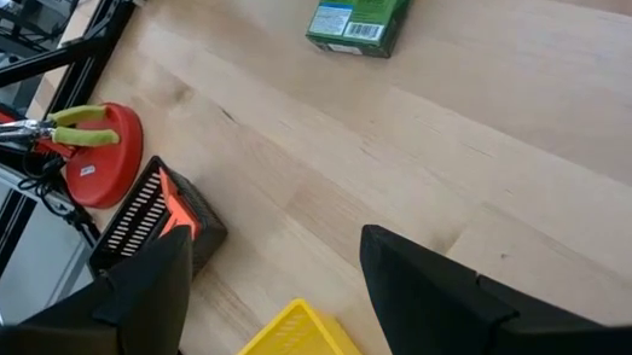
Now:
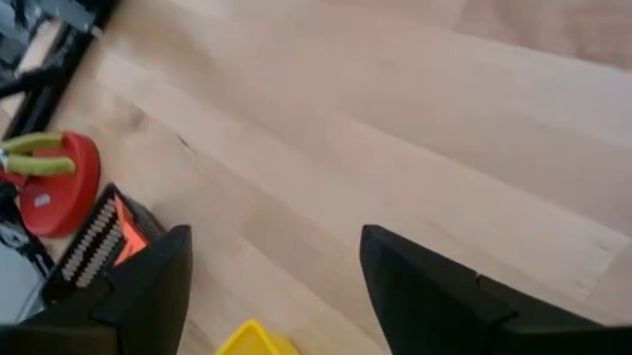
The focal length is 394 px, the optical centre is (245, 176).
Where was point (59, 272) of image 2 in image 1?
[105, 242]
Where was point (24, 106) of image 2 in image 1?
[68, 77]
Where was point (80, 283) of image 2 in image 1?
[126, 253]
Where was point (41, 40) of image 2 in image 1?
[83, 10]
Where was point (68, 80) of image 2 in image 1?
[110, 50]
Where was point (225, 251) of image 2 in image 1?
[270, 227]
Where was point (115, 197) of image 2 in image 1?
[160, 170]
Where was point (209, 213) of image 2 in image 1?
[254, 188]
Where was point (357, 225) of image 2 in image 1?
[410, 205]
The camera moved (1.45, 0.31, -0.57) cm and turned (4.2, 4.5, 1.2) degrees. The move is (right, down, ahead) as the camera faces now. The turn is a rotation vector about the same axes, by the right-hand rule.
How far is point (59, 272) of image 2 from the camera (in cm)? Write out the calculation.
Match in image 1: (105, 242)
Lens distortion: small
With the camera's turn undone = (105, 242) rotated by (-4.2, -4.5, -1.2) degrees = (68, 278)
Disparity in x = 68 - 59 = 9 px, too small to triangulate
Depth ~ 42.7 cm
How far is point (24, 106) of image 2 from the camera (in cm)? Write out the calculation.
Match in image 1: (68, 77)
Lens distortion: small
With the camera's turn undone = (68, 77) rotated by (-4.2, -4.5, -1.2) degrees = (31, 108)
Disparity in x = 31 - 24 = 7 px, too small to triangulate
Depth ~ 62.1 cm
